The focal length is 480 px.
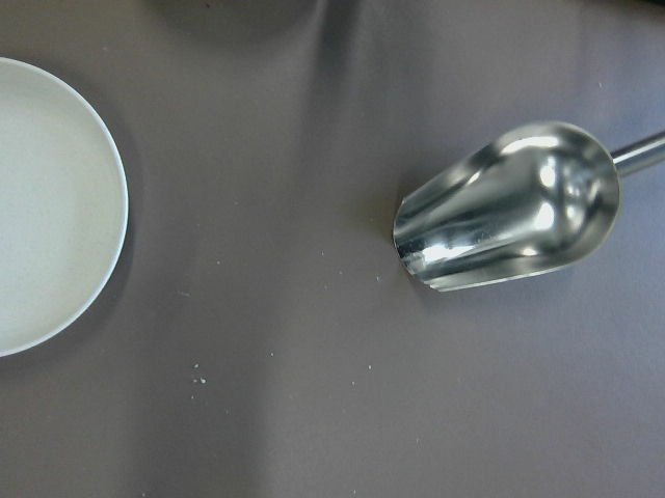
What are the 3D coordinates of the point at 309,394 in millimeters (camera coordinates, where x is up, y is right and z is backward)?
(-104, -17, -339)

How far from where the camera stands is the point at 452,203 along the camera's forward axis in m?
0.328

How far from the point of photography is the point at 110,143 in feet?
1.066

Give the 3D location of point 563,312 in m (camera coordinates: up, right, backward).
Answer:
(-0.048, 0.168, -0.351)

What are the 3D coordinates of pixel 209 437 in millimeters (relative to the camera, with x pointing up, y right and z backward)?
(-132, -87, -334)

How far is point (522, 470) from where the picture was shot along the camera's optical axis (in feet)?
1.127

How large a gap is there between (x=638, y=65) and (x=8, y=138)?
466 millimetres

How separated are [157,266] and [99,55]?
0.159 meters

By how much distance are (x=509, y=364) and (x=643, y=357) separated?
0.101m

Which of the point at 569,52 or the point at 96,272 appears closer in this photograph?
the point at 96,272

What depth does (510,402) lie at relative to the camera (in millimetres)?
346

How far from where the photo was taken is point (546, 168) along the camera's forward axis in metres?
0.323

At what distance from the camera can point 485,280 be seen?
330mm

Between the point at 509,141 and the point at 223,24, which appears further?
the point at 223,24

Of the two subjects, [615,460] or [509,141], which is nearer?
[509,141]

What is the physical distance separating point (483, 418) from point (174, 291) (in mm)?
239

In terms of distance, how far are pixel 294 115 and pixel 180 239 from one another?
121 mm

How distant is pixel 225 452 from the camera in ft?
1.097

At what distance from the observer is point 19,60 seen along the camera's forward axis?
345mm

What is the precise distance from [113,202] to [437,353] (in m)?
0.253

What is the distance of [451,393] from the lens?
344 mm
